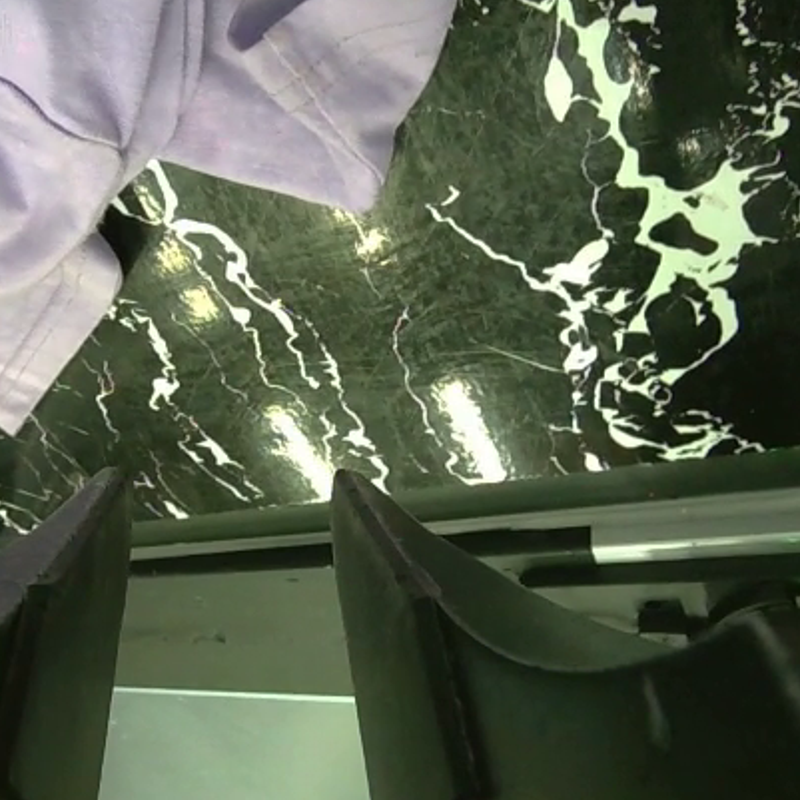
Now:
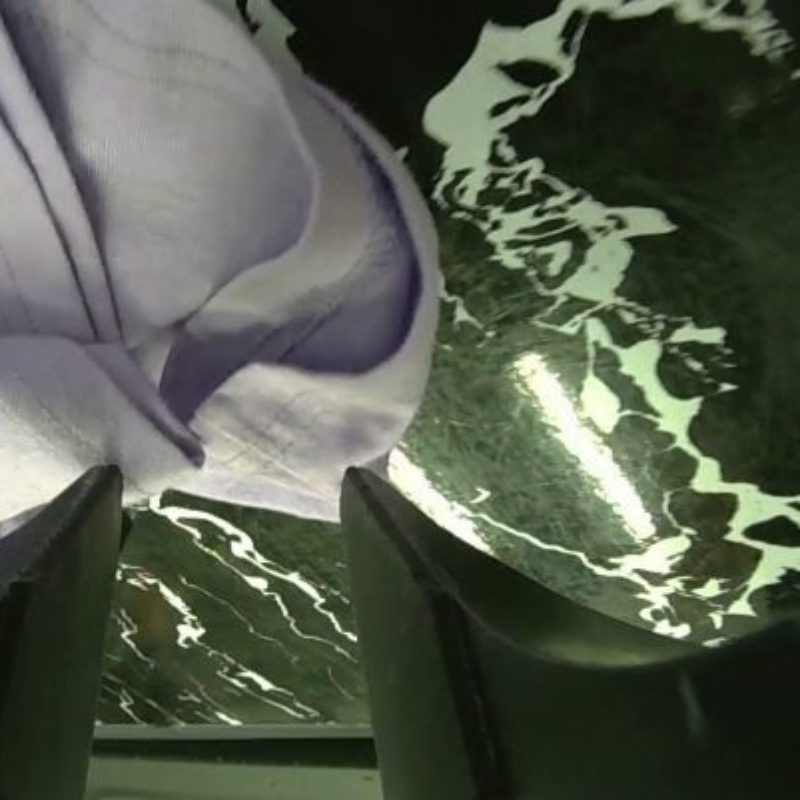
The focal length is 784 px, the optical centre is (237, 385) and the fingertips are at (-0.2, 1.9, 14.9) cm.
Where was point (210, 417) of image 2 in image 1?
[274, 40]
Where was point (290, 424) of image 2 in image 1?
[333, 66]
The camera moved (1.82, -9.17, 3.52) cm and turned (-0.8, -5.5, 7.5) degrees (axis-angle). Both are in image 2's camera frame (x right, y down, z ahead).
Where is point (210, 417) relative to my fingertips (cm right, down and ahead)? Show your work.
Match in image 1: (274, 40)
Lens distortion: small
Corrected for the turn = (274, 40) rotated by (0.8, 5.5, -7.5) degrees = (303, 18)
Disparity in y = 18 − 417 = -399 px
Pixels from centre = 18 − 385 = -367 px
Depth = (focal length × move down − pixels from centre × move ahead) ÷ disparity = (784 × (-9.17) − (-367) × 3.52) ÷ (-399) = (-7189.28 − (-1291.84)) ÷ (-399) = -5897.44 ÷ (-399) = 14.8 cm
Right of the camera = (x − centre x) × depth ÷ focal length = (210 − 237) × 14.8 ÷ 784 = -0.5 cm
Down from the camera = (y − centre y) × depth ÷ focal length = (417 − 385) × 14.8 ÷ 784 = 0.6 cm
Offset = (right, down, depth) − fingertips = (-0.5, 0.6, 14.8) − (-0.2, 1.9, 14.9) = (-0.3, -1.3, -0.1) cm
Between the fingers? maybe
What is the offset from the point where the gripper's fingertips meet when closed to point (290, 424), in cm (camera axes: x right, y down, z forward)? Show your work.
Match in image 1: (333, 66)
Lens distortion: small
Corrected for the turn = (333, 66) rotated by (0.8, 5.5, -7.5) degrees = (367, 34)
Disparity in y = 34 − 424 = -390 px
Pixels from centre = 34 − 385 = -351 px
Depth = (focal length × move down − pixels from centre × move ahead) ÷ disparity = (784 × (-9.17) − (-351) × 3.52) ÷ (-390) = (-7189.28 − (-1235.52)) ÷ (-390) = -5953.76 ÷ (-390) = 15.3 cm
Right of the camera = (x − centre x) × depth ÷ focal length = (290 − 237) × 15.3 ÷ 784 = 1.0 cm
Down from the camera = (y − centre y) × depth ÷ focal length = (424 − 385) × 15.3 ÷ 784 = 0.8 cm
Offset = (right, down, depth) − fingertips = (1.0, 0.8, 15.3) − (-0.2, 1.9, 14.9) = (1.2, -1.1, 0.4) cm
Between the fingers? maybe
